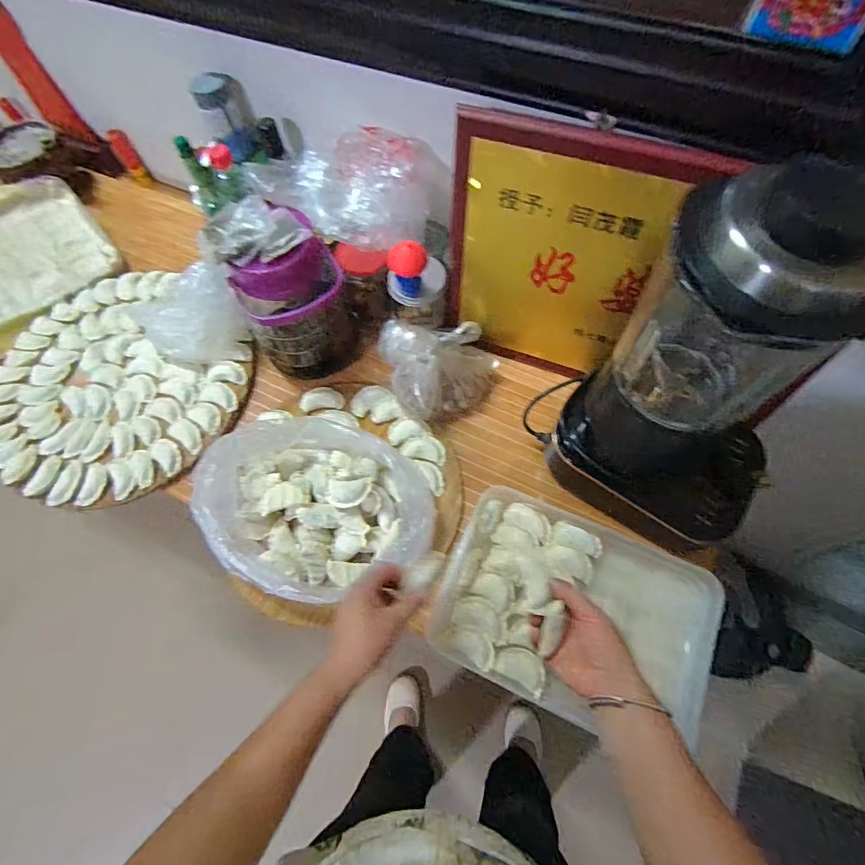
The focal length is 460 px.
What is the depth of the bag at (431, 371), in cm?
68.9
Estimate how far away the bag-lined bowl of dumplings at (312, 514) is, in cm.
61.4
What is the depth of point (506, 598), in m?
0.54
